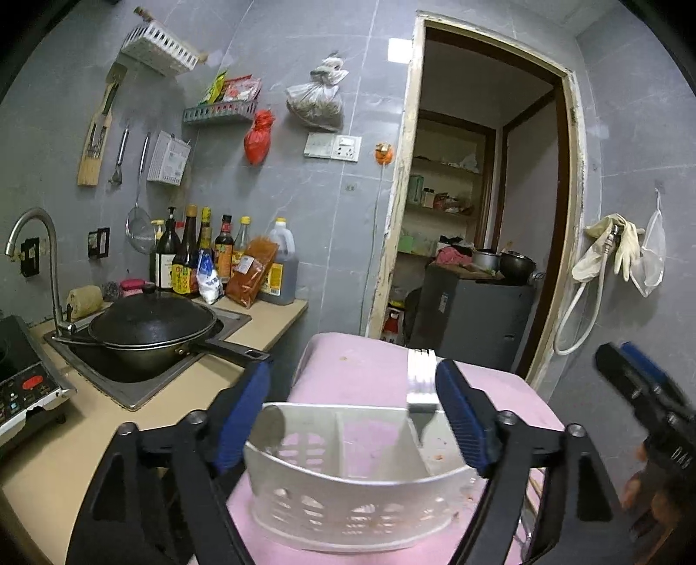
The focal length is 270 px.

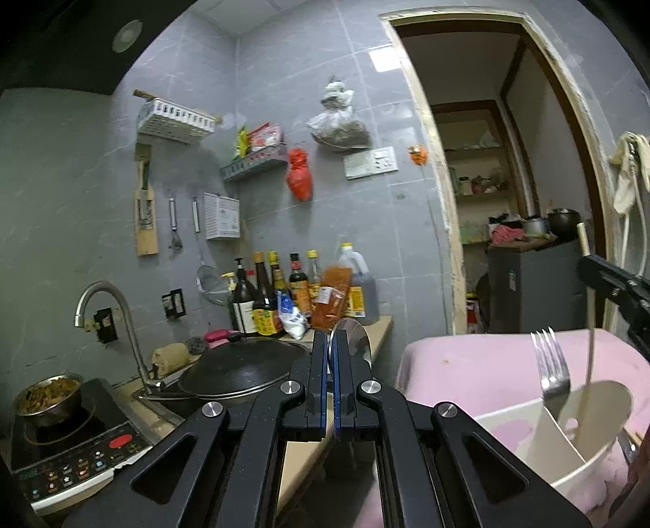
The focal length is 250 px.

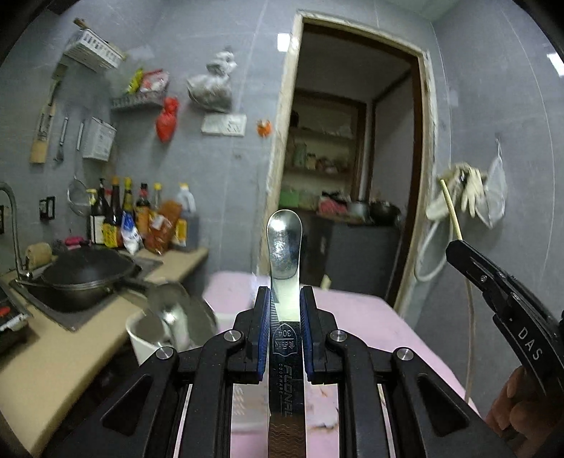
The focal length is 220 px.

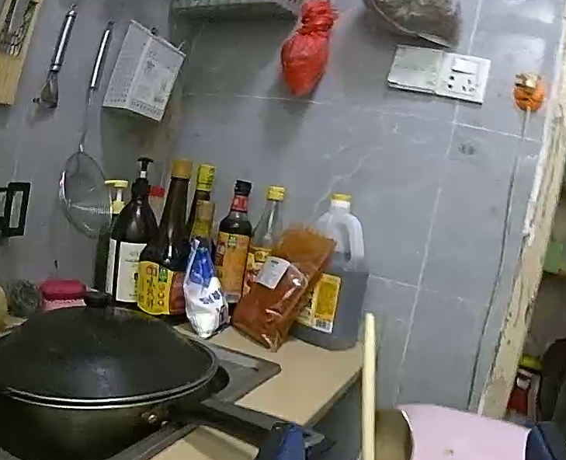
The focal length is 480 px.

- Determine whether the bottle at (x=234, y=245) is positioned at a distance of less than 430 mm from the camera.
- no
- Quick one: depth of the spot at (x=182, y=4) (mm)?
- 887 mm
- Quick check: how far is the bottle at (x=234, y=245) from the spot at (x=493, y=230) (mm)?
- 458 mm
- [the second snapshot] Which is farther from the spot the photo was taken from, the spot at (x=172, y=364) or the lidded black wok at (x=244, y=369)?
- the spot at (x=172, y=364)
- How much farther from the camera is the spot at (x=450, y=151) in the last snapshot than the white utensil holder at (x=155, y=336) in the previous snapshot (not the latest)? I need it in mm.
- 604 mm
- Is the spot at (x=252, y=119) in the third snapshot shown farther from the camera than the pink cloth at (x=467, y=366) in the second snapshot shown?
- yes
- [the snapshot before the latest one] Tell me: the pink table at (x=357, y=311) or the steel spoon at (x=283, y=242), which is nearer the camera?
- the steel spoon
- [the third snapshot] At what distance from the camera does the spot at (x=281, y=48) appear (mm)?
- 741 mm
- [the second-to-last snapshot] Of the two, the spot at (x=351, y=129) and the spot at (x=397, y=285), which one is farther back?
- the spot at (x=351, y=129)
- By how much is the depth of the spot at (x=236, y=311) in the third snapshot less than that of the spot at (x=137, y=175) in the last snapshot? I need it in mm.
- 500 mm
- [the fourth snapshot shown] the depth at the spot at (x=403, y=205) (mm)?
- 812 mm
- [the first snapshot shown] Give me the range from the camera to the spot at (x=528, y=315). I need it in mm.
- 1193 mm
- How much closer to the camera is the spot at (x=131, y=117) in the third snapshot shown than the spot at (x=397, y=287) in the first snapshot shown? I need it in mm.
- 1377 mm
